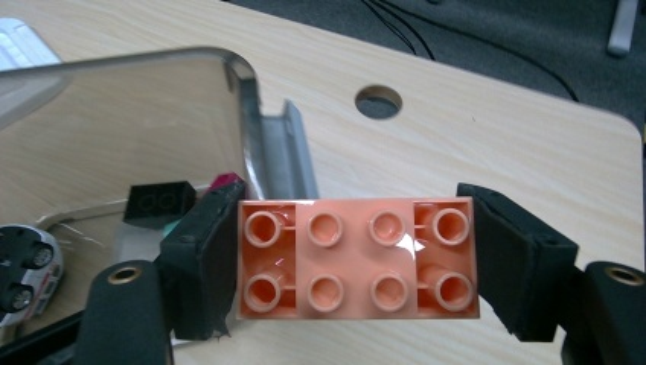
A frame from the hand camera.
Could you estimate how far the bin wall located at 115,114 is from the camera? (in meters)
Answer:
0.220 m
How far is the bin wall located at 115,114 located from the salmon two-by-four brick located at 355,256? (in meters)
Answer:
0.212 m
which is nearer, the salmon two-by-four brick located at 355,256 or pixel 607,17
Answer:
The salmon two-by-four brick located at 355,256
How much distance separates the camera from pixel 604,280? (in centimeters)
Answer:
6.0 cm
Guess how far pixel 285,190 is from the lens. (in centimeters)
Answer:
18.2 cm
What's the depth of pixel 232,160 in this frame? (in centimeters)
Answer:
31.1 cm
